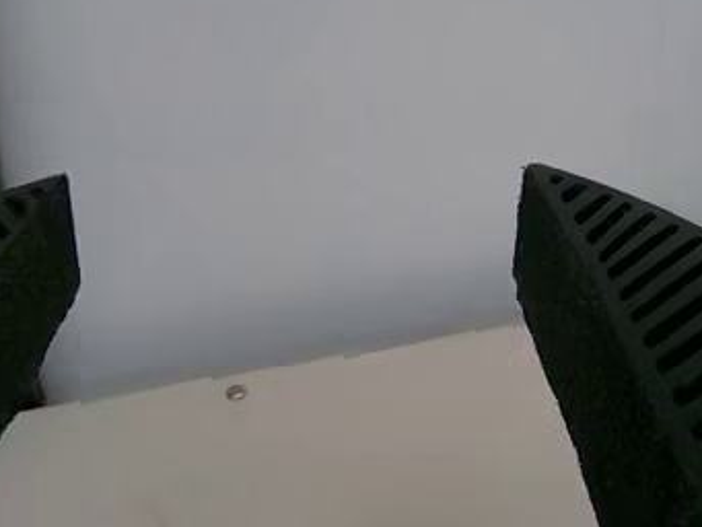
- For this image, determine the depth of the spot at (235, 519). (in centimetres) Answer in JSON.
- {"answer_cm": 46}
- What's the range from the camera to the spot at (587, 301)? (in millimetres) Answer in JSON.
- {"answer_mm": 103}
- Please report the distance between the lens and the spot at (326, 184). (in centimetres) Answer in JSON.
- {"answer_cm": 59}
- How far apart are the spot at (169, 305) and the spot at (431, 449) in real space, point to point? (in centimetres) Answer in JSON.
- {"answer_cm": 22}
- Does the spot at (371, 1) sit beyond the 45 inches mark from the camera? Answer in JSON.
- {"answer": false}
